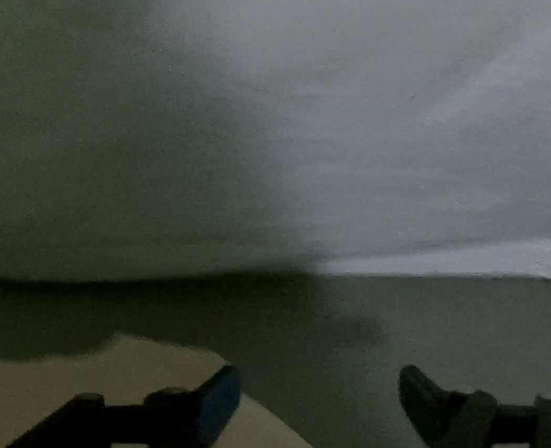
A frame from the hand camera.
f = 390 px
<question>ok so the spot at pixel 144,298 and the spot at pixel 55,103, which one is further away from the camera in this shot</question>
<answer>spot at pixel 144,298</answer>
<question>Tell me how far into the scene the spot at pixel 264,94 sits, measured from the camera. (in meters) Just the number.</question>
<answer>0.233</answer>
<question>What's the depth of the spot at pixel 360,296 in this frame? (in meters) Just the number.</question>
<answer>0.333</answer>
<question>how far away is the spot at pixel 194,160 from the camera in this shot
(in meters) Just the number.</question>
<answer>0.256</answer>
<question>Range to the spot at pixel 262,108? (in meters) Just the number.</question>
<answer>0.237</answer>
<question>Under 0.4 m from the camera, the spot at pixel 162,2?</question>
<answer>Yep.</answer>
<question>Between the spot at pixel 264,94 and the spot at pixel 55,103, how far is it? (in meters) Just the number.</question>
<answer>0.143</answer>
